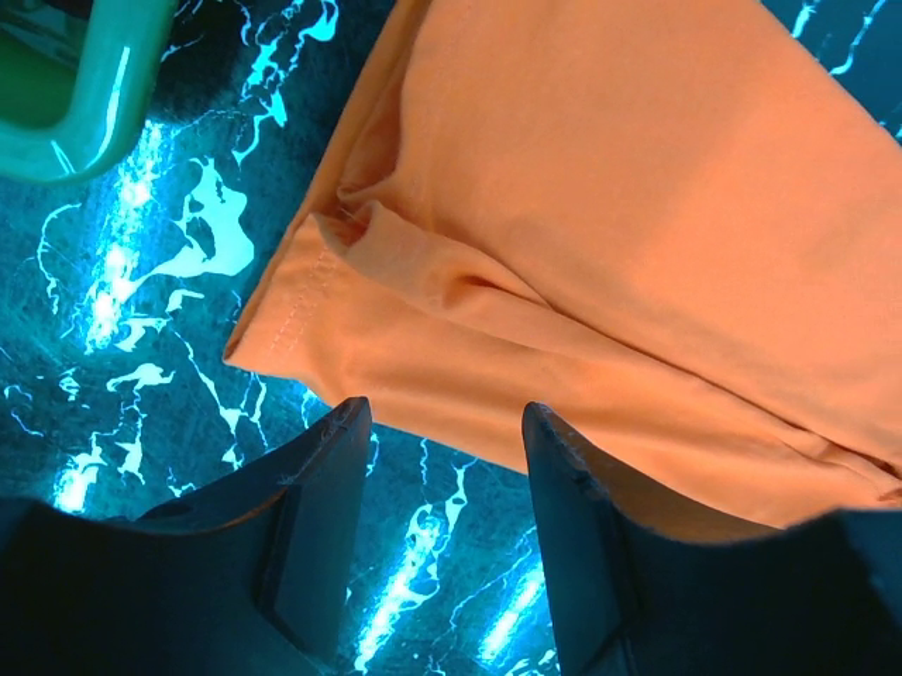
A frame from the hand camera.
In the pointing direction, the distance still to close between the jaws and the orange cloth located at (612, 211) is 9.6 centimeters.
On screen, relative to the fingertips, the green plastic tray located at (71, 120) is higher.
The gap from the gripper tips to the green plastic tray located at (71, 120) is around 10.6 centimeters.
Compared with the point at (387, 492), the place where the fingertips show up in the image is higher.
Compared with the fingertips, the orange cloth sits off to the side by 6.3 centimeters to the right.
